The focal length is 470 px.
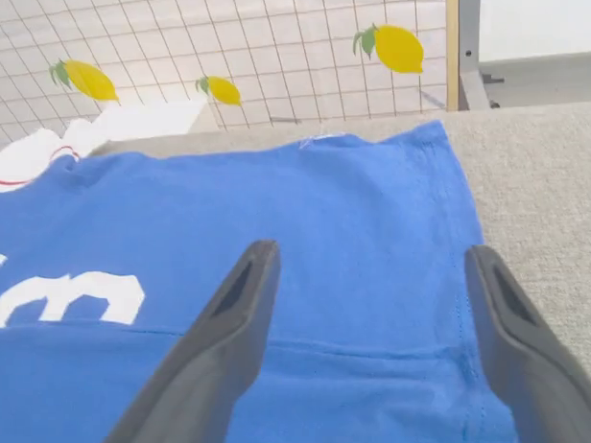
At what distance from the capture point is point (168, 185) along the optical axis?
0.998ft

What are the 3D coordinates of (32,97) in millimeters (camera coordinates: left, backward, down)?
(485, -921, -231)

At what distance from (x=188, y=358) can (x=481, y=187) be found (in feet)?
0.715

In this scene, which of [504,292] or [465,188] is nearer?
[504,292]

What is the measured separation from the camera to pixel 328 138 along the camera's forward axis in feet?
0.997

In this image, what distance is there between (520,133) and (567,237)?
97mm

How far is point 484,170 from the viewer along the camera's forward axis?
26.7 centimetres

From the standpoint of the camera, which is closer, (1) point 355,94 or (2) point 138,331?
(2) point 138,331

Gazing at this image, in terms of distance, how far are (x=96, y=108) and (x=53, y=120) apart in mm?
107

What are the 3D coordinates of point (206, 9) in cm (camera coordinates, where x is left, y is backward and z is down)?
(13.5, -73.1, -32.5)

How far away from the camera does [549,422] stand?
65 millimetres

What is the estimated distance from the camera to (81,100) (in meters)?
0.904

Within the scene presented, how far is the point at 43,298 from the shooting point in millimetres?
257

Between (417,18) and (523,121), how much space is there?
17.25 inches

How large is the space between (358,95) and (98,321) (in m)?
0.635

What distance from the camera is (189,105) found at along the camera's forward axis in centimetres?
84.8

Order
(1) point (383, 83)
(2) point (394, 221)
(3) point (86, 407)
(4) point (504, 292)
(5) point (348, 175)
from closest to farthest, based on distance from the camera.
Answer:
(4) point (504, 292) → (3) point (86, 407) → (2) point (394, 221) → (5) point (348, 175) → (1) point (383, 83)

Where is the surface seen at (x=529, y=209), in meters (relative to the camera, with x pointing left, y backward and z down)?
(-0.123, -0.236, -0.006)

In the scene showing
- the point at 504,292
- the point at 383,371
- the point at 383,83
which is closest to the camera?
the point at 504,292

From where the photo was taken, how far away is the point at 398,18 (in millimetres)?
676

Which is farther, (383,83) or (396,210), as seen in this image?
(383,83)

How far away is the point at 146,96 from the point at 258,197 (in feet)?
2.204

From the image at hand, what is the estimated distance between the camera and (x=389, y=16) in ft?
2.223
